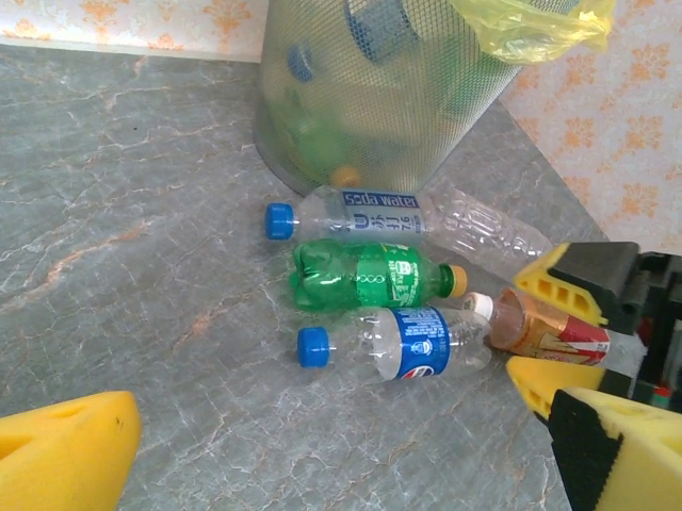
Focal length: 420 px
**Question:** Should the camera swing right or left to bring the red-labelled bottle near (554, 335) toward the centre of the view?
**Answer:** right

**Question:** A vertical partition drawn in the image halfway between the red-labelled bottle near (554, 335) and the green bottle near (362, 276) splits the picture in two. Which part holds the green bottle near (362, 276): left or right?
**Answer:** left

